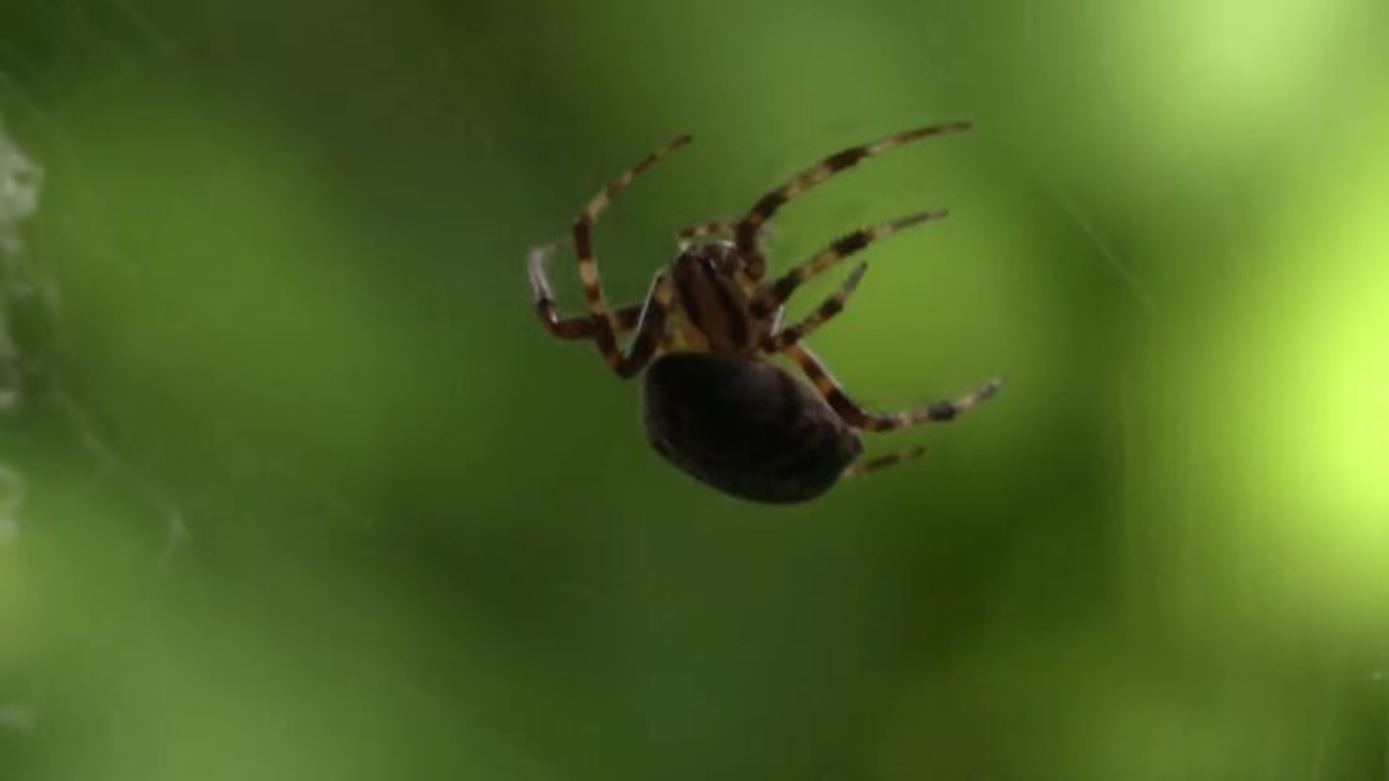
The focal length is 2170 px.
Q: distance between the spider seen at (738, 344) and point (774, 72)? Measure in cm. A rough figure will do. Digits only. 3
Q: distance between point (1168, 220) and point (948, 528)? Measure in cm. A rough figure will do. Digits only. 2
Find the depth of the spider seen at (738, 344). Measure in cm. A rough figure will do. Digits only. 9
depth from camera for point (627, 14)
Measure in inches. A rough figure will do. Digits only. 5
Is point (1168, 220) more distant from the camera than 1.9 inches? Yep
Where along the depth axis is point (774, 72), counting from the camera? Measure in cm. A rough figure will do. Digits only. 11
